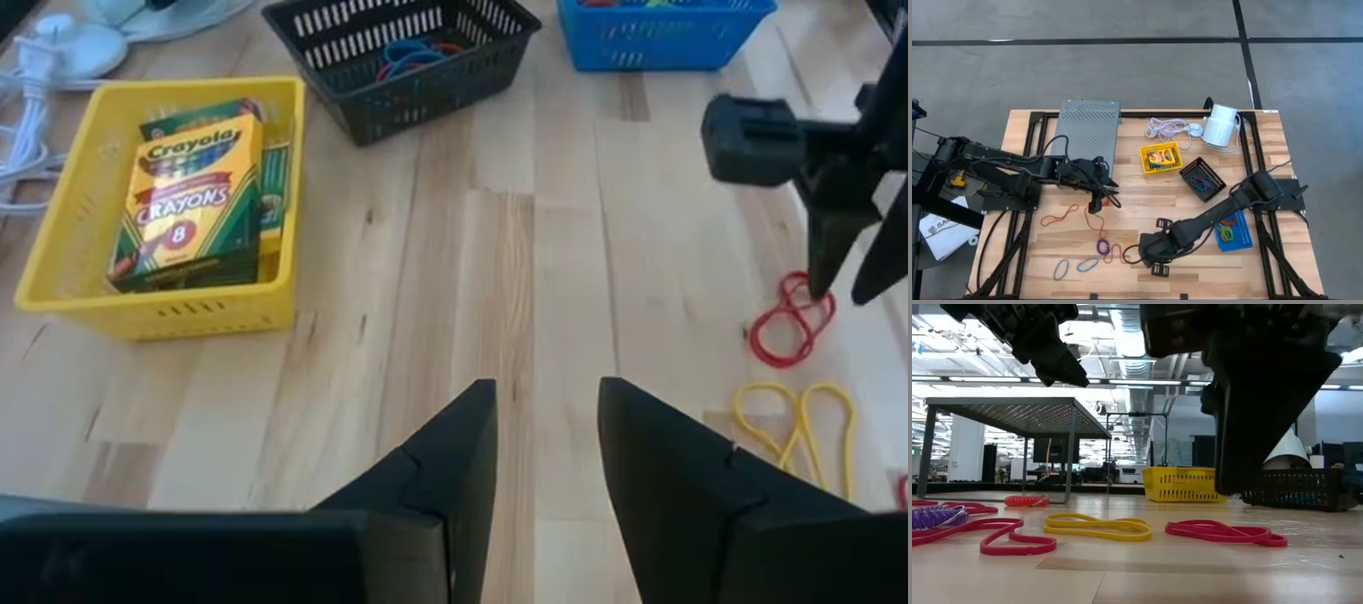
tool-frame up/down offset to the crayon box @ (190, 186)	up 18 millimetres
required lateral move for the crayon box @ (190, 186)	left
the yellow tray @ (64, 277) L-R distance from jaws	left 218 millimetres
